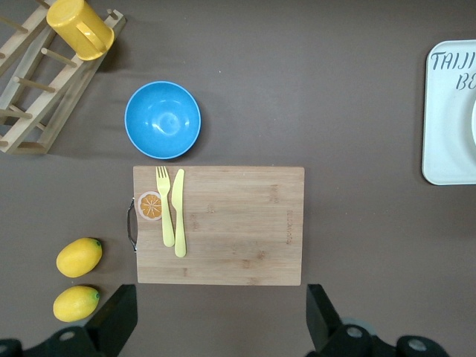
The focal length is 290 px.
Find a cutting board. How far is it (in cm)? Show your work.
Pixel: (239, 223)
Edges: (137, 225), (302, 225)
Apparent size = 302 - 137 = 165 px
True size ≈ 32.1 cm
Depth = focal length · true size / apparent size = 290 · 32.1 / 165 = 56.4 cm
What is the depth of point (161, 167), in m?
0.547
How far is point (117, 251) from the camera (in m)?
0.587
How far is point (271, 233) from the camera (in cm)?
56.0
